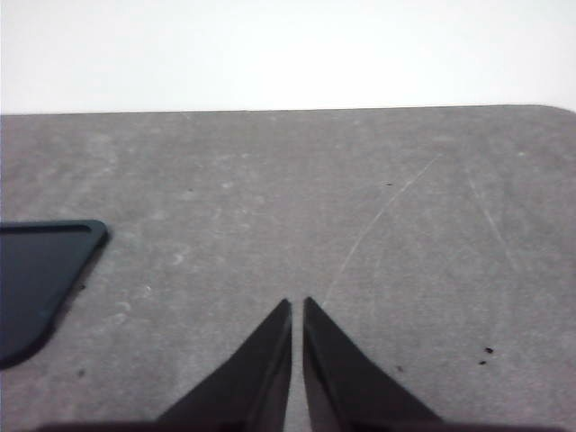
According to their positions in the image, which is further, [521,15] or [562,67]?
[562,67]

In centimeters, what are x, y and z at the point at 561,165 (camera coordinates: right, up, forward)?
(33.7, 6.3, 51.6)

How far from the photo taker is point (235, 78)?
2.194 ft

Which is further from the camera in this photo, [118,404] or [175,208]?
[175,208]

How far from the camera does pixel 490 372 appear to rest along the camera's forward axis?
253 mm

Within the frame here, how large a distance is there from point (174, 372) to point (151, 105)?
543 mm

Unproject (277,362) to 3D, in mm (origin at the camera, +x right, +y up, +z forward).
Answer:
(-4, -32, 89)

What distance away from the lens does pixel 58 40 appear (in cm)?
62.7

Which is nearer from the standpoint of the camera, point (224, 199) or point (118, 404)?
point (118, 404)

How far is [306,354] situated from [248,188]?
0.362 metres

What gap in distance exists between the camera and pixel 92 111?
0.685 meters

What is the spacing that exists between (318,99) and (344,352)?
25.42 inches

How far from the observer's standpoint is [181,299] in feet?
1.006

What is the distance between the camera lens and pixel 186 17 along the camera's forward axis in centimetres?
61.9

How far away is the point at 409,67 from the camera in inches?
26.48

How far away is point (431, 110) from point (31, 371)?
666 mm

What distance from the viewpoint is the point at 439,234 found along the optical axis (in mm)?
382

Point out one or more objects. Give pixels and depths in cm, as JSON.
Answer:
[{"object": "bare grey desk", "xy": [360, 207], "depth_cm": 42.5}, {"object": "dark tray", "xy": [36, 280], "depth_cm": 31.8}]
